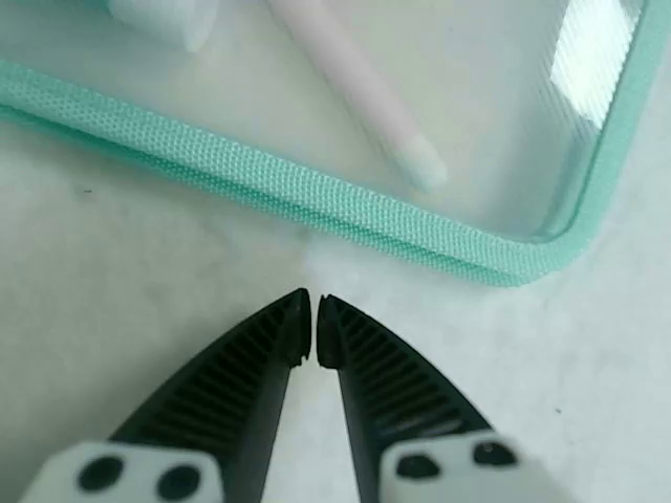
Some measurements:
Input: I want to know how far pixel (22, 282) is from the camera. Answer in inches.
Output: 5.8 in
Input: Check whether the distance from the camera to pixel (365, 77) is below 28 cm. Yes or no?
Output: yes
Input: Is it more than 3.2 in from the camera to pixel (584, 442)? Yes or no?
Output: yes
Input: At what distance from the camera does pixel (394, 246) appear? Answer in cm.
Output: 16.2 cm
